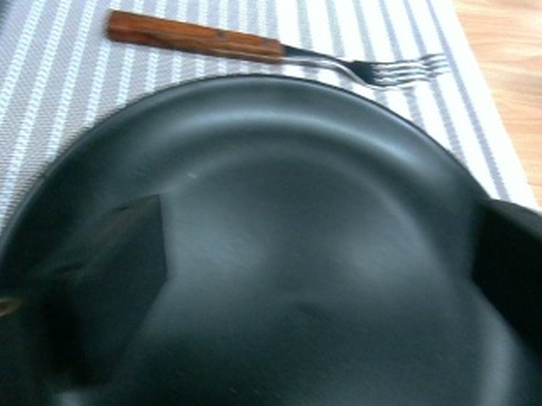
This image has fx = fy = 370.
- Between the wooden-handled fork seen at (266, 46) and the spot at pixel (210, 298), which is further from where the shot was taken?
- The wooden-handled fork seen at (266, 46)
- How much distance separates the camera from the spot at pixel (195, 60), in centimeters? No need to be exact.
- 21 cm
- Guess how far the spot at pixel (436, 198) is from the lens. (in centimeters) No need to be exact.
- 18 cm
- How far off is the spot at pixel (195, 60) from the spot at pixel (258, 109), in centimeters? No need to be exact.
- 6 cm
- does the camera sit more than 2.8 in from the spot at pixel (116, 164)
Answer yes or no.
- Yes
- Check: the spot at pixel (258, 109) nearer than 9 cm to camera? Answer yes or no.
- No
